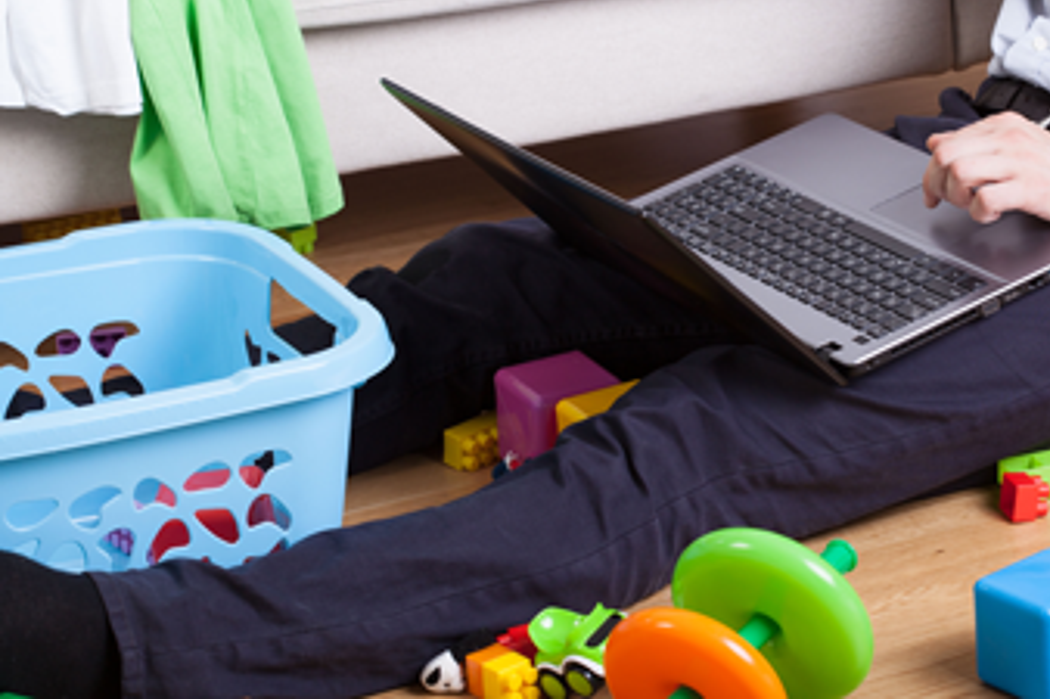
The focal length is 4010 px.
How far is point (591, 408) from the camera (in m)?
3.269
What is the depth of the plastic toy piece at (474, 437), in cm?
337.8
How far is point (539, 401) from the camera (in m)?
3.333
